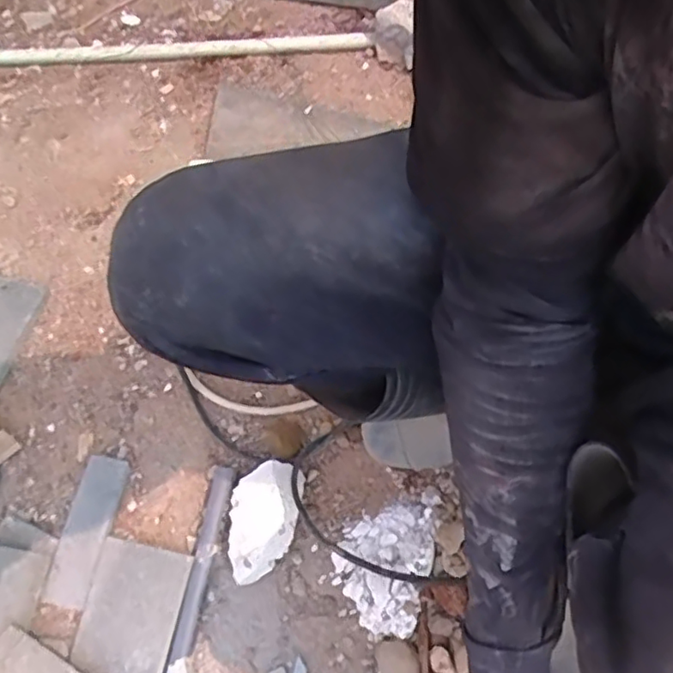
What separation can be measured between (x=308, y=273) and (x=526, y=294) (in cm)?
11.4

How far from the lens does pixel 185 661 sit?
61.5 cm

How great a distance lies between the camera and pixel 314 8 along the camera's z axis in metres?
1.01

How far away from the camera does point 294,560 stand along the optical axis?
2.124 ft

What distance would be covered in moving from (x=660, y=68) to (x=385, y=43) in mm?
807

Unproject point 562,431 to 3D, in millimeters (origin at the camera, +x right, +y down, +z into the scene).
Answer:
(129, 54, 347)

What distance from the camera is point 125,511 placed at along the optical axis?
26.83 inches

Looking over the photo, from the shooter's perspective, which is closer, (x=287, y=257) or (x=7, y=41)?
(x=287, y=257)

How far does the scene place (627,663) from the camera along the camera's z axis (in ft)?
0.63

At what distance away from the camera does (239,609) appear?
63.9cm

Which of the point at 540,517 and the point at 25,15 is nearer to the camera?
the point at 540,517

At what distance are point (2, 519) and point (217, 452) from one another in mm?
244

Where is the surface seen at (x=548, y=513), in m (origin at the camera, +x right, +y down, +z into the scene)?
(0.122, 0.102, 0.350)

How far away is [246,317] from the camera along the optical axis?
0.33 metres

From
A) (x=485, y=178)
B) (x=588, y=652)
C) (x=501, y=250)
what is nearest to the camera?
(x=588, y=652)

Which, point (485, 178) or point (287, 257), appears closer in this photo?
point (485, 178)

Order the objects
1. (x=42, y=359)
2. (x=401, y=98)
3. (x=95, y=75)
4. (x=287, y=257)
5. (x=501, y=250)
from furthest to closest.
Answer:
(x=95, y=75) > (x=401, y=98) > (x=42, y=359) > (x=287, y=257) > (x=501, y=250)

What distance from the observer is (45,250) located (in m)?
0.83

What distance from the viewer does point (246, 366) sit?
1.178ft

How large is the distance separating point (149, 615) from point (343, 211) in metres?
0.49

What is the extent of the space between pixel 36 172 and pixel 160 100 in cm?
20.8

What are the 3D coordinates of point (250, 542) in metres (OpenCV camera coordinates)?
(-0.086, 0.206, 0.618)

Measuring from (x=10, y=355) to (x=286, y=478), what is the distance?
39.1 cm
